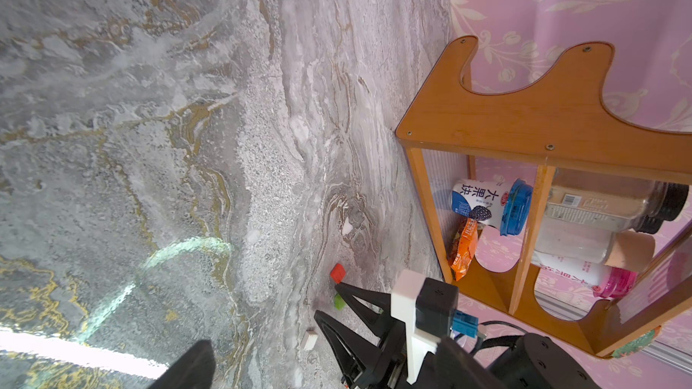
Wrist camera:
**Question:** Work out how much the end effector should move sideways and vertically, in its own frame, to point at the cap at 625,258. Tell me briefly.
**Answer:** Go 38 centimeters right and 11 centimeters down.

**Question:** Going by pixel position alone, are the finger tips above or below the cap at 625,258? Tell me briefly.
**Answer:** In the 2D image, the finger tips are below the cap at 625,258.

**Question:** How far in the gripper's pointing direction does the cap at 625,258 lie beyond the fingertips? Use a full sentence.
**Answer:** To be level with the cap at 625,258, the gripper must still advance 20 centimeters.

